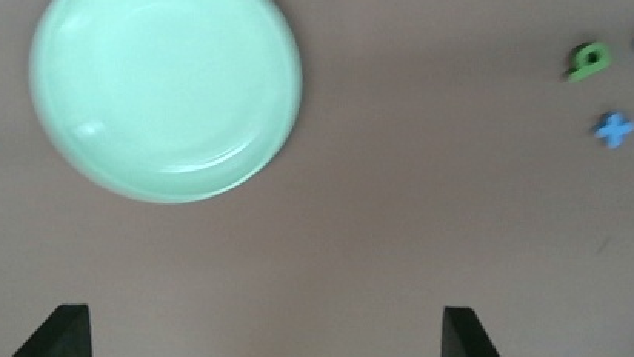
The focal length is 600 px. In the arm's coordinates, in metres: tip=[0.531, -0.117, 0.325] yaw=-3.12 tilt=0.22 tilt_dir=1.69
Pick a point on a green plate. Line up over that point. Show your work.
Green plate: pixel (166, 70)
Where the gripper would land: (280, 70)
Error right in the picture ≈ -0.091 m
Error up in the picture ≈ 0.000 m
Picture right, in the arm's axes = (cos(yaw), sin(yaw)) = (cos(-3.12), sin(-3.12)) = (-1.000, -0.022)
Picture up, in the arm's axes = (-sin(yaw), cos(yaw)) = (0.022, -1.000)
Move = error right * picture right + error up * picture up = -0.091 * (-1.000, -0.022) + 0.000 * (0.022, -1.000) = (0.091, 0.002) m
New position = tip + move = (0.531, -0.117) + (0.091, 0.002) = (0.622, -0.115) m
Distance to move = sqrt(0.091^2 + 0.002^2) = 0.091 m
Lined up already (within 0.02 m)? 0.091 >= 0.02, so no
